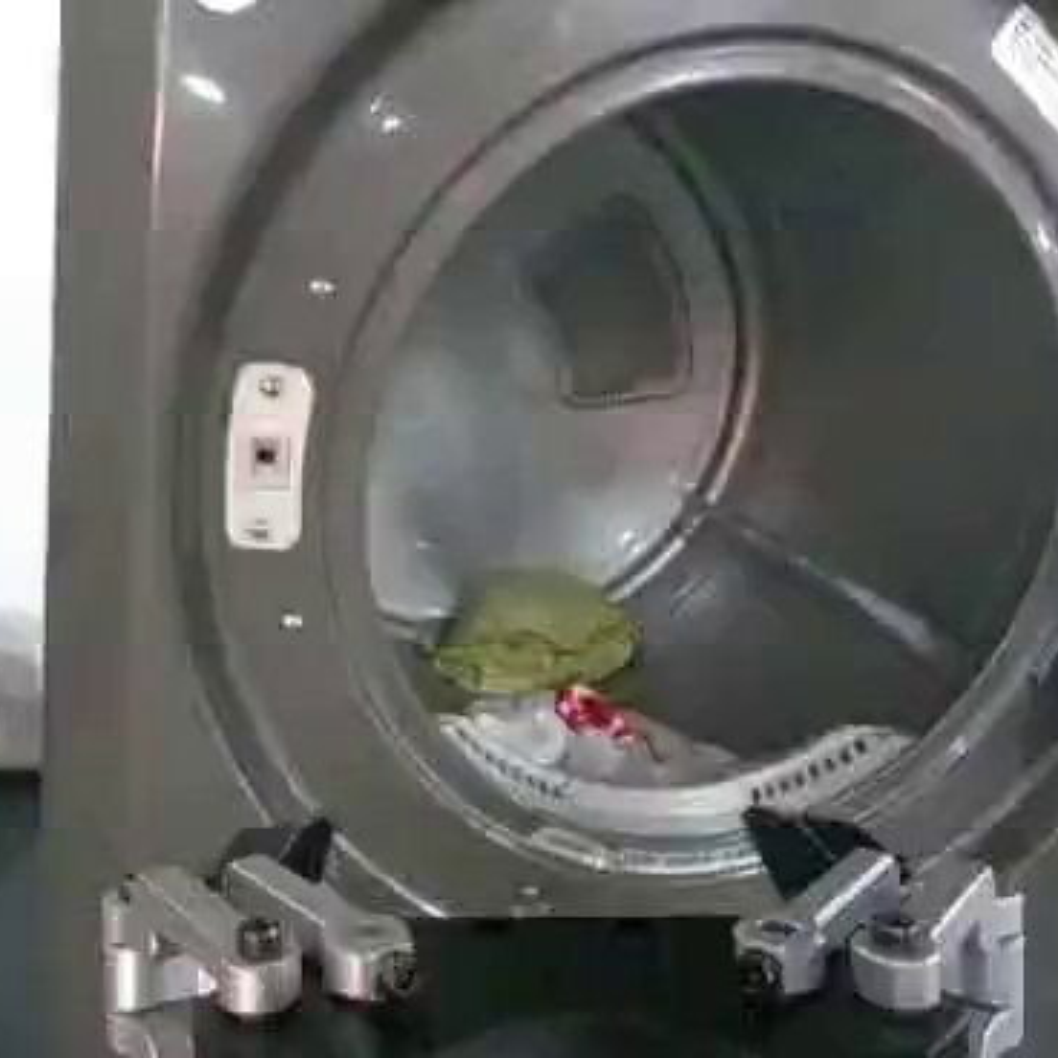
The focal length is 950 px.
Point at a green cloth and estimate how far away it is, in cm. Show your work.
Location: (539, 636)
Opposite edges: (449, 633), (636, 633)
Size in pixels = 636 − 449 = 187 px
True size ≈ 2.6 cm
Distance = focal length × true size / size in pixels = 950 × 2.6 / 187 = 13.2 cm
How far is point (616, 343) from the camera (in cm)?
13.9
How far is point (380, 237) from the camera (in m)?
0.054
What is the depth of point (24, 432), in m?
0.127
